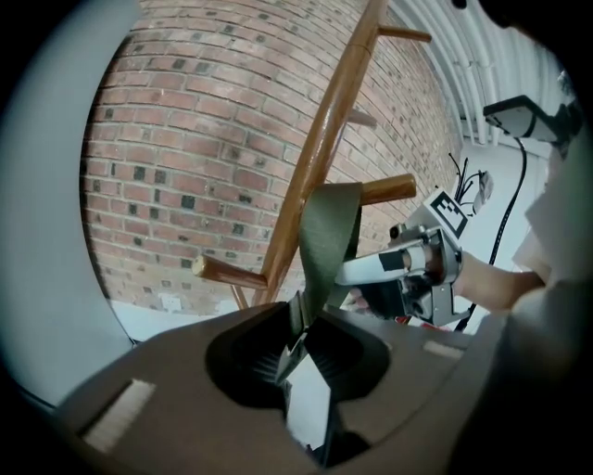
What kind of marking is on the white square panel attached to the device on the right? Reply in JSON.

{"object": "white square panel", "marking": "black and white fiducial-style tag"}

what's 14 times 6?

14 times 6 is 84.

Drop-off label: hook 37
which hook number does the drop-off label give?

The label says hook 37.

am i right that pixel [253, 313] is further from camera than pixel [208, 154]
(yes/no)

No.

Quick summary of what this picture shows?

A wrist or hand-held gripper camera view of a green strap hanging on a wooden stand, with another gripper device and someone's arm on the right.

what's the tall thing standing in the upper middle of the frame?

It's a wooden coat rack with pegs sticking out of its post.

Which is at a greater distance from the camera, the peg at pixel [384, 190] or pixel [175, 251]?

Pixel [175, 251].

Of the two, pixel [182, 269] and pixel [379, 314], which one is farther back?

Pixel [182, 269].

